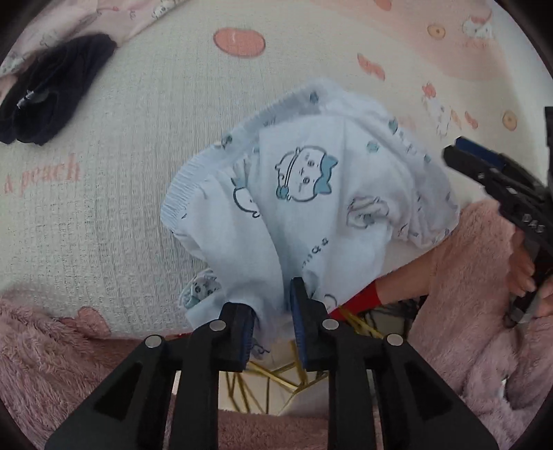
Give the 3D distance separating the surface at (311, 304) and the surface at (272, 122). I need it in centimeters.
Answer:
They're about 11.1 cm apart.
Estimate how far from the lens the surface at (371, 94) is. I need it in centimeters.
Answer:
About 19.6 cm from the camera.
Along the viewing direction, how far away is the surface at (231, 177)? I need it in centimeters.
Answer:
Estimated at 11.2 cm.
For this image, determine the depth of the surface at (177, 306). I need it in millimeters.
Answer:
Its depth is about 120 mm.
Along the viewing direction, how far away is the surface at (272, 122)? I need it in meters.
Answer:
It's about 0.126 m away.
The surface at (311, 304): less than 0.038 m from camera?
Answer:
no
